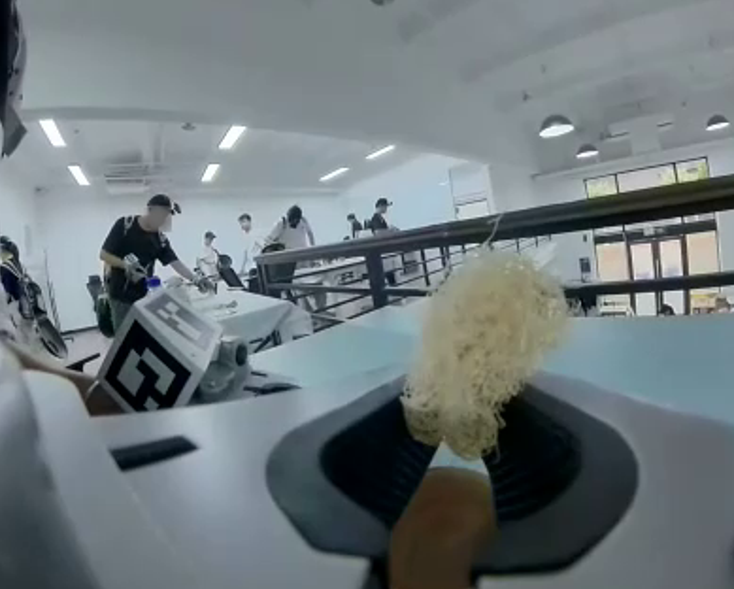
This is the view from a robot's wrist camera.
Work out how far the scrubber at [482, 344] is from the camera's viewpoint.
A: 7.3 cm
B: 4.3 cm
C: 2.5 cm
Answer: A: 7.3 cm
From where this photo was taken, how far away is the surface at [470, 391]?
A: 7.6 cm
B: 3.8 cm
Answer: A: 7.6 cm
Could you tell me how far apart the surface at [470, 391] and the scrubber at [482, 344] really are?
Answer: 1.4 cm
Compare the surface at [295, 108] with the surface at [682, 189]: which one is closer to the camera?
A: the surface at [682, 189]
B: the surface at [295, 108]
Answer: A: the surface at [682, 189]
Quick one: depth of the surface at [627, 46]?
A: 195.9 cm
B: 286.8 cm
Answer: A: 195.9 cm
